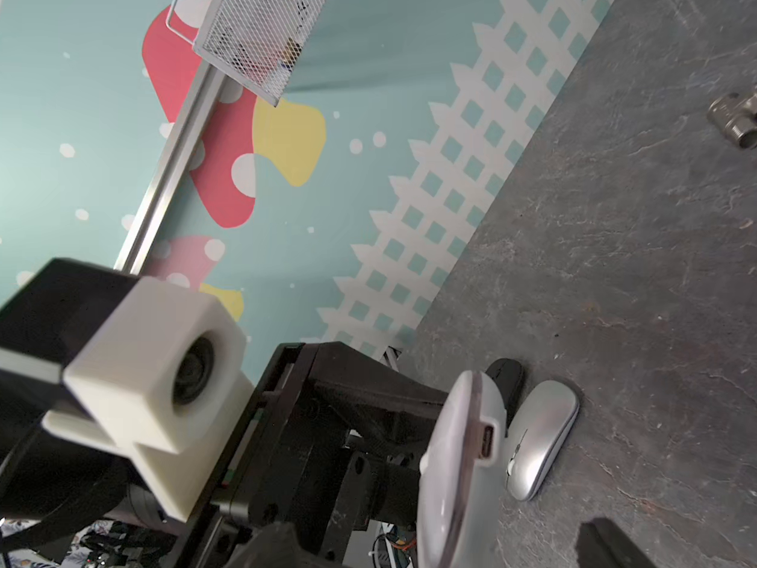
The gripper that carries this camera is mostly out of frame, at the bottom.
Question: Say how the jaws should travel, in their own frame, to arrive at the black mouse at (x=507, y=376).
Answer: Right by 7.4 cm; down by 15.7 cm; forward by 30.9 cm.

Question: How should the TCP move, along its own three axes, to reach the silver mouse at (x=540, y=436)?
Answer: Right by 9.3 cm; down by 16.5 cm; forward by 22.8 cm.

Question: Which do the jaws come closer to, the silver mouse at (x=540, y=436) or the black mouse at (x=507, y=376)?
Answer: The silver mouse.

